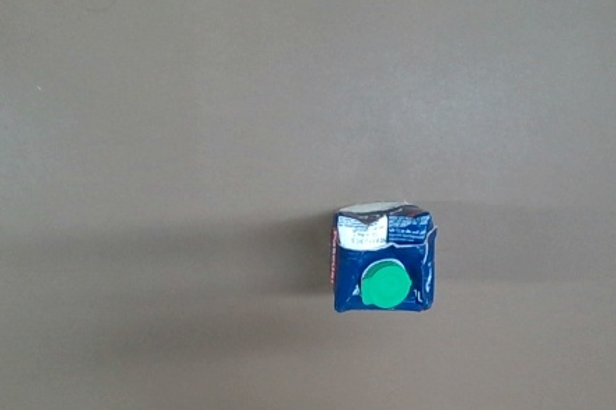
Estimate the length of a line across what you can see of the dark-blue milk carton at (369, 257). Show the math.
Real span ~ 7.1 cm
Edge pixels: (332, 257), (434, 257)
Apparent span = 434 - 332 = 102 px
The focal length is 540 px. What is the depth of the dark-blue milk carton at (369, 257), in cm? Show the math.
Depth = focal length * real span / apparent span = 540 * 7.1 / 102 = 37.6 cm
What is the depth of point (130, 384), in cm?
58.8
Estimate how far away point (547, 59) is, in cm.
52.6
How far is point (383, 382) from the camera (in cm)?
59.0
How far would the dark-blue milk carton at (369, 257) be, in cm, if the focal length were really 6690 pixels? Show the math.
Depth = focal length * real span / apparent span = 6690 * 7.1 / 102 = 465.7 cm
